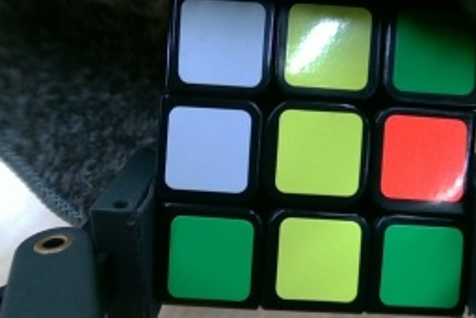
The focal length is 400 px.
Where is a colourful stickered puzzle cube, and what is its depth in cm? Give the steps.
Pixel: (322, 97)
Endpoints: (161, 143), (469, 164)
Size in the image = √((469 - 161)² + (164 - 143)²) = 309 px
Real size ≈ 6.4 cm
Distance = focal length × real size / size in the image = 400 × 6.4 / 309 = 8.3 cm
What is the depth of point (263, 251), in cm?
8.3
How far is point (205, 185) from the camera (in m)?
0.083
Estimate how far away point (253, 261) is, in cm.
8.3
